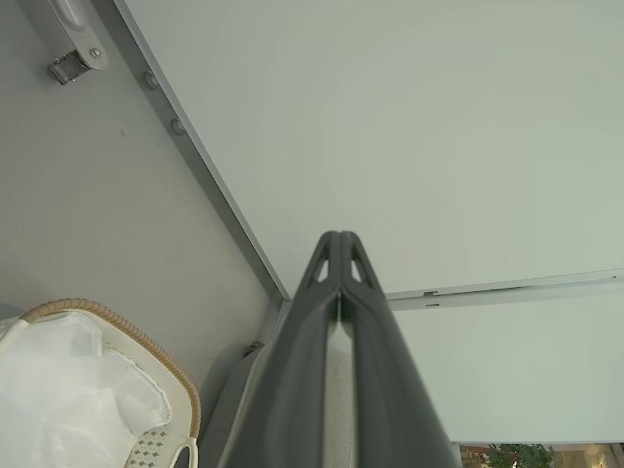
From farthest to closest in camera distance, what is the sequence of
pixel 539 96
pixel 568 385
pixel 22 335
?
1. pixel 568 385
2. pixel 539 96
3. pixel 22 335

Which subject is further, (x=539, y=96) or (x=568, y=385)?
(x=568, y=385)

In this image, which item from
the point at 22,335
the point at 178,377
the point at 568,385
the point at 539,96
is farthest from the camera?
the point at 568,385

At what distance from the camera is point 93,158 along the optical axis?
0.578m

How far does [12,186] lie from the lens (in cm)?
44.9

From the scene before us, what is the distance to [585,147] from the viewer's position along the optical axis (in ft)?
1.809

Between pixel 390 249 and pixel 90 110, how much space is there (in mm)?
688

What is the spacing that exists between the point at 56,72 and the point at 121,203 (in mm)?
231

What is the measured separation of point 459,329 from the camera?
0.896 metres

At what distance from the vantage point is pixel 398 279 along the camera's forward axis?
82.9 cm

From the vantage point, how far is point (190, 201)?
0.787 metres

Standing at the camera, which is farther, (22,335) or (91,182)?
(91,182)

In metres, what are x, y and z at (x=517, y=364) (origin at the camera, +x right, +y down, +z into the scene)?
(0.667, 0.423, 0.944)

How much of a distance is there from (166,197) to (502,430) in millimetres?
1500

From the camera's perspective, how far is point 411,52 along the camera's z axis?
0.538 m

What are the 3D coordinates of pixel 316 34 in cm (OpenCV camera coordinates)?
(0.8, -34.9, 55.1)

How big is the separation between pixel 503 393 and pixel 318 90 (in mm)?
1166

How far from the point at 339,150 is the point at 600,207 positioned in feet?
1.863

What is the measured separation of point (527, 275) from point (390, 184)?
17.26 inches

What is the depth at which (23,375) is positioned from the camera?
342mm

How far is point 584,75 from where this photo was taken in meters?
0.488

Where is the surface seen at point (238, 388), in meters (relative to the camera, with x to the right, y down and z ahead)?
(-0.172, 0.361, 0.722)

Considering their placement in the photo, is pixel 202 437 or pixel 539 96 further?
pixel 202 437
